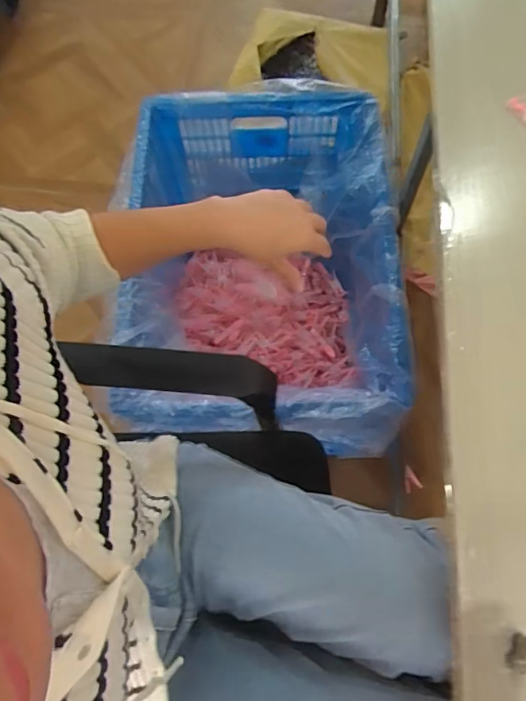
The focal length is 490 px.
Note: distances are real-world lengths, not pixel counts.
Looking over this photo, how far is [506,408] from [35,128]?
1.679m

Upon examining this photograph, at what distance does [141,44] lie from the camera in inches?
64.21

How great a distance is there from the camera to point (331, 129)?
111.1cm

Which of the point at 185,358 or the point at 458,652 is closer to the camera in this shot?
the point at 458,652

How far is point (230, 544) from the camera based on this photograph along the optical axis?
47.5cm

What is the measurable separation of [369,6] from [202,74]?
0.561 m

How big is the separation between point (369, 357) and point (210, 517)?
46.9 centimetres

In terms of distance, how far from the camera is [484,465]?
1.284ft

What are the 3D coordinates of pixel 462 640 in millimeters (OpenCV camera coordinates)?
(141, 205, 349)

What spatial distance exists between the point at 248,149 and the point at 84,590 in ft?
3.397

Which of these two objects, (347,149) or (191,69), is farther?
(191,69)

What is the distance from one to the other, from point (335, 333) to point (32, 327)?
2.992 ft

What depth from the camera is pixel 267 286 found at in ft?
3.746

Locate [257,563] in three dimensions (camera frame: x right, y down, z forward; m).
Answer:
(-0.005, 0.198, 0.460)

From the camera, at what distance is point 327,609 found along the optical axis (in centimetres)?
41.8

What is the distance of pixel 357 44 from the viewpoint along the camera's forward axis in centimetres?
145.1

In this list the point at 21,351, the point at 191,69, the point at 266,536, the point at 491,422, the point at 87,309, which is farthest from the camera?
the point at 191,69

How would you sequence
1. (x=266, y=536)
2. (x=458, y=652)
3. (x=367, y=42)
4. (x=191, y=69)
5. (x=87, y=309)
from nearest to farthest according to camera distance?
(x=458, y=652), (x=266, y=536), (x=87, y=309), (x=367, y=42), (x=191, y=69)

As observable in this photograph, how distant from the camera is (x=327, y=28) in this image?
144.4cm

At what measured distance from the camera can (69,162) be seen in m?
1.535

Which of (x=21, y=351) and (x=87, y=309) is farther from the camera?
(x=87, y=309)

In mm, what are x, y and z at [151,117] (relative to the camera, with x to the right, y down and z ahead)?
(-235, -491, 1042)

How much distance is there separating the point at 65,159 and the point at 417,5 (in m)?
1.228
